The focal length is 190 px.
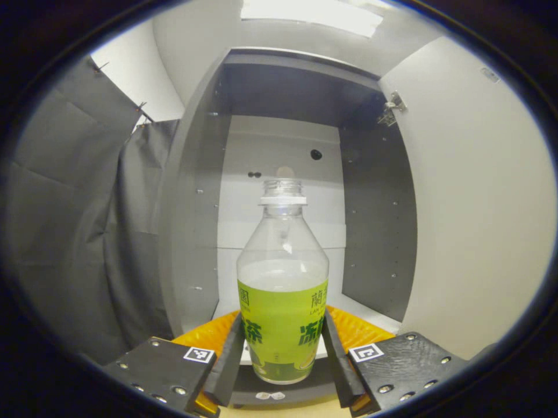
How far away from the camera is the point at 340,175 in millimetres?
439

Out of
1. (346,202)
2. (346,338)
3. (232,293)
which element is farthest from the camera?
(346,202)

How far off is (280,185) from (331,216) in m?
0.33

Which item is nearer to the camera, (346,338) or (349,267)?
(346,338)

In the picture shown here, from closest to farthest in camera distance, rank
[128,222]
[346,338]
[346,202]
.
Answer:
[346,338] → [346,202] → [128,222]

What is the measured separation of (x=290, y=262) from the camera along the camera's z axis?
10.5 centimetres

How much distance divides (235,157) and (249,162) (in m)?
0.03

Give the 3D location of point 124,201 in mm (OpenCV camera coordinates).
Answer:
(-637, -40, 573)

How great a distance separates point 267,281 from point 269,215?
46mm

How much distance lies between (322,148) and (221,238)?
13.14 inches

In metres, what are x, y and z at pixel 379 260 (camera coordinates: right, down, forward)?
(0.191, 0.110, 0.304)

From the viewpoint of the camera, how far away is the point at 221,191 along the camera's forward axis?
0.35 meters

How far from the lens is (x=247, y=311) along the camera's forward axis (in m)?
0.11

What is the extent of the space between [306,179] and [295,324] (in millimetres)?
349

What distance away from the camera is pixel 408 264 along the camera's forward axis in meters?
0.23

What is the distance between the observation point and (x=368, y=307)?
303 mm

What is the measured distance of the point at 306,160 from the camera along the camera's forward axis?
41.2 centimetres

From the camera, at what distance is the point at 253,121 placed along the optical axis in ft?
1.28

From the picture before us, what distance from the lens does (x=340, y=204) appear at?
428mm

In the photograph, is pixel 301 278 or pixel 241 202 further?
pixel 241 202

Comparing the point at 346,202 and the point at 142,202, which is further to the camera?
the point at 142,202

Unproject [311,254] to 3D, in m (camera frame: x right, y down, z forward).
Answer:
(0.020, 0.032, 0.111)

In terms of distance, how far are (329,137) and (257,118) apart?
0.19m
